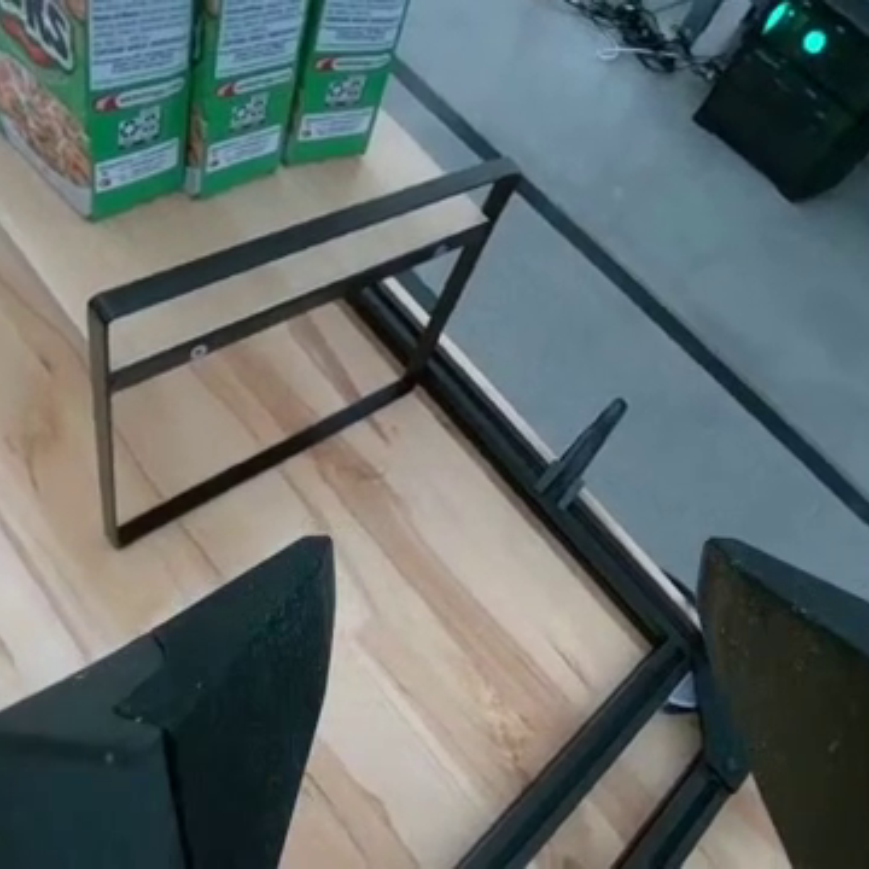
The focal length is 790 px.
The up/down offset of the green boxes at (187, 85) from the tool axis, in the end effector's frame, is 7.7 centimetres up.
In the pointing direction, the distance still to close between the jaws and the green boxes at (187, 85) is 21.4 centimetres.
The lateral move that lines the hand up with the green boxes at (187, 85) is 10.7 centimetres left.
